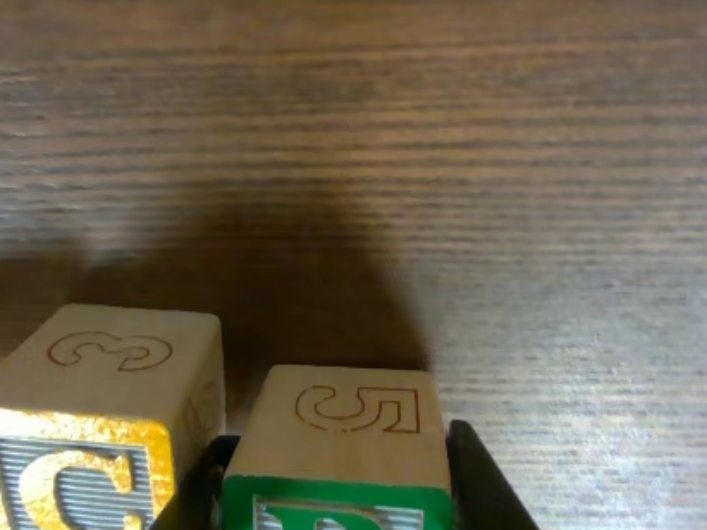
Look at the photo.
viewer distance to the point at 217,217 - 9.1 cm
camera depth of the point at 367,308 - 9.7 cm
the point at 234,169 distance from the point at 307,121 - 1.4 cm
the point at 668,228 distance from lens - 9.1 cm
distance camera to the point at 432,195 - 8.9 cm
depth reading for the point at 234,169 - 8.8 cm
